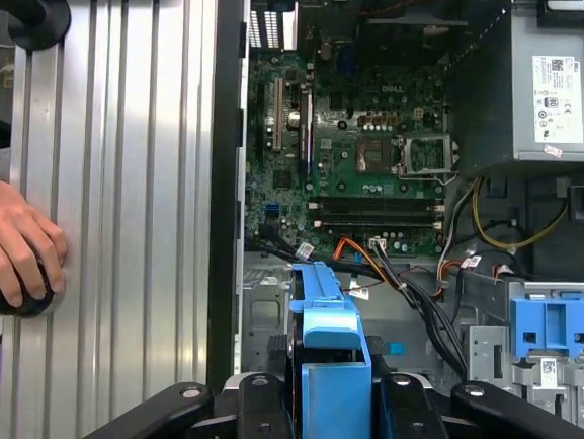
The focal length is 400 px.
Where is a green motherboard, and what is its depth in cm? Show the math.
Pixel: (334, 185)
Opposite edges: (344, 235), (352, 70)
Apparent span = √((352 - 344)² + (235 - 70)²) = 165 px
Physical span ≈ 20.1 cm
Depth = focal length · physical span / apparent span = 400 · 20.1 / 165 = 48.7 cm
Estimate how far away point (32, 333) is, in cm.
48.5
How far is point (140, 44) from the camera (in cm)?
51.1
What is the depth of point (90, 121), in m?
0.504
